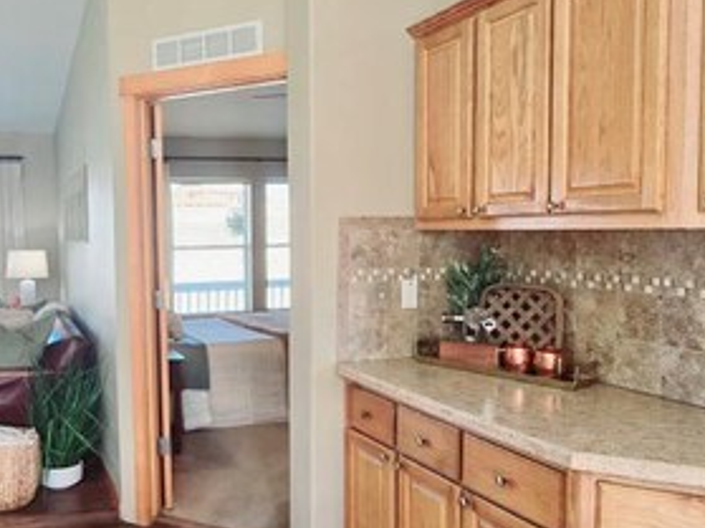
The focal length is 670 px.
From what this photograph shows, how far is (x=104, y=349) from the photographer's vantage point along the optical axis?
3.83 meters

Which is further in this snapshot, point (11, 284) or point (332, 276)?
point (11, 284)

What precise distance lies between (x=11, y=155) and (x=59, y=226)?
2.81ft

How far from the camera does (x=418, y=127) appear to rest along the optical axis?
9.11ft

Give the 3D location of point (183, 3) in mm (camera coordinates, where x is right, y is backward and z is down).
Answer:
(-820, -3082, -1231)

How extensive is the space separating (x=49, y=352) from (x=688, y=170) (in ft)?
11.2

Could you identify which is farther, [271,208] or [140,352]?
[271,208]

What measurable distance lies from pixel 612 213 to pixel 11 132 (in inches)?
233

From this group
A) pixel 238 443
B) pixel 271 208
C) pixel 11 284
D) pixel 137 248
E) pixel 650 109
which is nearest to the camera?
pixel 650 109

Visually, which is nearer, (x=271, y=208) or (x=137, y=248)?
(x=137, y=248)

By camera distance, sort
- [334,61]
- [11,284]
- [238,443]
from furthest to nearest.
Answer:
[11,284] → [238,443] → [334,61]

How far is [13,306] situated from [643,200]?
5432mm

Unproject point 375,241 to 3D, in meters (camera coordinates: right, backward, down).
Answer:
(0.05, -2.76, -0.09)

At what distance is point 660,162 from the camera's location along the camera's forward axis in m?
1.95

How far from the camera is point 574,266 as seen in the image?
2647 millimetres

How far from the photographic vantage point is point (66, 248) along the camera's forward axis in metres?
5.76

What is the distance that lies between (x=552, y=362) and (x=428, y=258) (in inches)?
24.8

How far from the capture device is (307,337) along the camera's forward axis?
269cm

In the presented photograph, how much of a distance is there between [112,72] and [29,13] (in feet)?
5.39

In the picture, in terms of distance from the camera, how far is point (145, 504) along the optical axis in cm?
323

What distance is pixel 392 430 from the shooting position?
2427mm

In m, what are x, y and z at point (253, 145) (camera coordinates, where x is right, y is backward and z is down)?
(-1.21, -7.71, -1.37)

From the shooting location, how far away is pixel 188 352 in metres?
4.57
